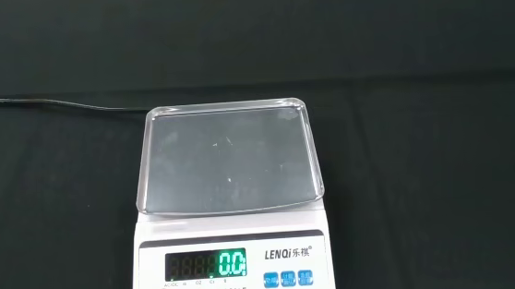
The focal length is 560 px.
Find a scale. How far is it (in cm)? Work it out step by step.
Location: (232, 234)
Opposite edges: (139, 216), (323, 203)
Size in pixels = sqrt((323 - 139)^2 + (216 - 203)^2) = 184 px
Actual size ≈ 18.2 cm
Distance from the camera = focal length * actual size / size in pixels = 560 * 18.2 / 184 = 55.4 cm
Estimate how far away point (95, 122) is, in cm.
75.4
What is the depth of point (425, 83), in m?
0.805
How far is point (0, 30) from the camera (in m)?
0.926
